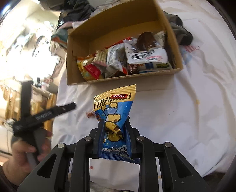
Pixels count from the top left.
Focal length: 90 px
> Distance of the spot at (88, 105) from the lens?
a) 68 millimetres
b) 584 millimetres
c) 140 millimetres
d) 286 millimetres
d)
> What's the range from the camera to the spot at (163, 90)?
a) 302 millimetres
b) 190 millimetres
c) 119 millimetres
b)
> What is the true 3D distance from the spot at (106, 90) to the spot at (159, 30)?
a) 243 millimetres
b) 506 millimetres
a)
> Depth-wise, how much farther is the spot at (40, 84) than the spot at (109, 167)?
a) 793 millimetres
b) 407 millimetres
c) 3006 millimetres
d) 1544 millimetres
d)
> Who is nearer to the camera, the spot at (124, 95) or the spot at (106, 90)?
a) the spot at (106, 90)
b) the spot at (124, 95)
b)
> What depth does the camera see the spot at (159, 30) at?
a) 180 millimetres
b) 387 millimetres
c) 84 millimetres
a)
